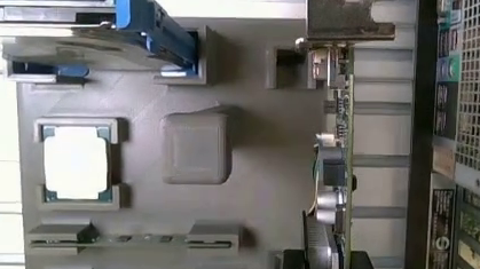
Question: Which is closest to the camera between the CPU and the grey holder?
Answer: The grey holder

Question: Would a 60 millimeters slot accommodate the grey holder widthwise? (yes/no)
Answer: Yes

Question: Depth reading at the gpu? Answer in mm.
Answer: Around 150 millimeters

Question: I'd like the distance from the camera to the drive. Answer in mm.
Answer: Around 170 millimeters

